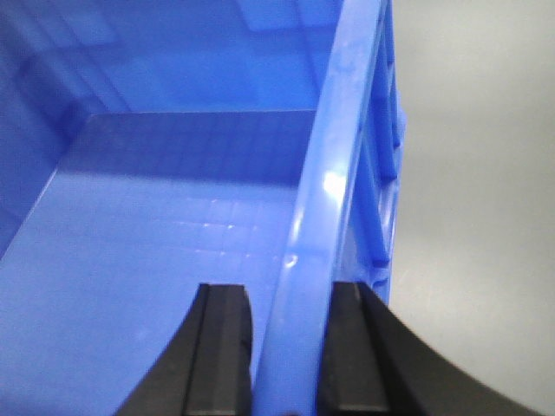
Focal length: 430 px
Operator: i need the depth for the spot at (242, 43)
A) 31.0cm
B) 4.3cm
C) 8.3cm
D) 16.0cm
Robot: A
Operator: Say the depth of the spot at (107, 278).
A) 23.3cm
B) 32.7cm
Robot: B
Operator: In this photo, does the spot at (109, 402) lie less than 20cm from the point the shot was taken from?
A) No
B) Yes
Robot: A
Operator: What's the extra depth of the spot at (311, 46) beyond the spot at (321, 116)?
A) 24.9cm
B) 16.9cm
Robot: B
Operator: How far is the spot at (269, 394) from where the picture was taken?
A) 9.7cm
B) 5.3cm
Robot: A
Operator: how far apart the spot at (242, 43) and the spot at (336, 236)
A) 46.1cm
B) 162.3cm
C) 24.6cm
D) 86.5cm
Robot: C
